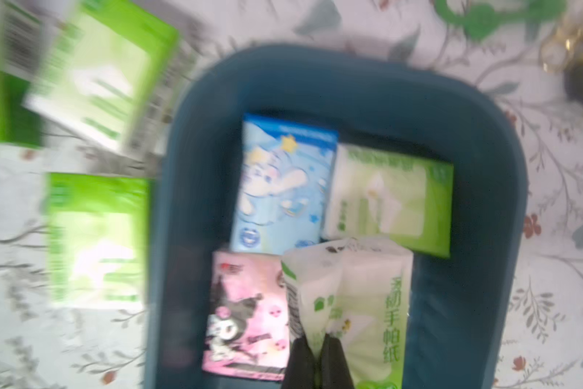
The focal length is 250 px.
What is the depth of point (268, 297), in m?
0.14
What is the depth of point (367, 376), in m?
0.10
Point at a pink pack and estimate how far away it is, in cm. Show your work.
Location: (247, 344)
Edge pixels: (243, 377), (256, 254)
Size in the image = √((256 - 243)² + (377 - 254)²) = 124 px
Actual size ≈ 7.0 cm
Distance from the camera = focal length × actual size / size in the image = 250 × 7.0 / 124 = 14.1 cm
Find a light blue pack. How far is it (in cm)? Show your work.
Location: (288, 151)
Edge pixels: (240, 182), (327, 194)
Size in the image = √((327 - 240)² + (194 - 182)²) = 88 px
Actual size ≈ 4.8 cm
Distance from the camera = focal length × actual size / size in the image = 250 × 4.8 / 88 = 13.6 cm
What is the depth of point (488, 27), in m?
0.17
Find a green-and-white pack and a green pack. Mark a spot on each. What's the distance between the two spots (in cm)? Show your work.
Green-and-white pack: at (391, 196), depth ≈ 14.1 cm
Green pack: at (99, 207), depth ≈ 13.4 cm
Gap across the image ≈ 16.2 cm
Depth gap = 14.1 - 13.4 = 0.7 cm
Total distance = √(gap across the image² + depth gap²) = √(16.2² + 0.7²) = 16.2 cm
